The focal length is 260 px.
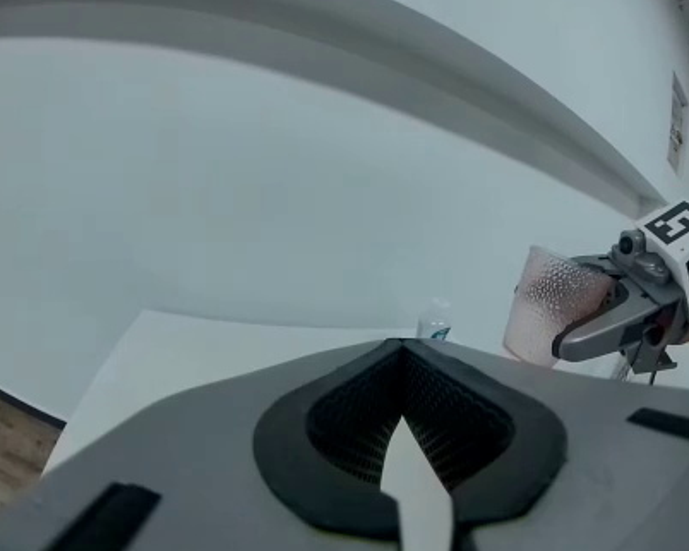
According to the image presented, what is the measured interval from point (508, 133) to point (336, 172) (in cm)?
53.1

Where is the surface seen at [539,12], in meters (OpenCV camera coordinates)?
(0.455, -0.629, 0.306)

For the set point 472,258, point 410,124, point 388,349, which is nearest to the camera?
point 388,349

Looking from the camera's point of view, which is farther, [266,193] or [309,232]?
[309,232]

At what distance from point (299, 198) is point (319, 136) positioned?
147 mm

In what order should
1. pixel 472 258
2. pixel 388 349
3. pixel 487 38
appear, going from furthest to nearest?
pixel 472 258 > pixel 487 38 > pixel 388 349

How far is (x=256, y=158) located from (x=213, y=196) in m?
0.13

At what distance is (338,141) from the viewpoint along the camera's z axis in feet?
1.75

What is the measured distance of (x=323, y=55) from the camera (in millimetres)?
449

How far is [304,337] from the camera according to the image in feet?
2.08

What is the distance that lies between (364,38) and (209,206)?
0.52 meters

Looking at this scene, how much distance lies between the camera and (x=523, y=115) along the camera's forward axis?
567 mm

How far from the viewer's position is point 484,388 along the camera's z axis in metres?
0.07

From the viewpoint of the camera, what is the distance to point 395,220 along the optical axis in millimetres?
632

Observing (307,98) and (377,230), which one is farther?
(377,230)

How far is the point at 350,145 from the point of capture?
54.1 centimetres

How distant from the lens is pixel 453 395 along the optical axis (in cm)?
8.1

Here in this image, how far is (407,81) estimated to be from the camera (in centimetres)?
49.4

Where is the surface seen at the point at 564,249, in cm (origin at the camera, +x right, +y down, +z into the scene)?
(87.4, -6.3, 80.8)

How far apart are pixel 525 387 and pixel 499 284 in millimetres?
862

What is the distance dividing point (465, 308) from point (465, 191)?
38.4 centimetres

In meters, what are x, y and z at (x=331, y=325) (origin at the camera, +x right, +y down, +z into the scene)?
(-0.035, 0.134, 0.717)

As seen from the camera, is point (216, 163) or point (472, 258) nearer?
point (216, 163)
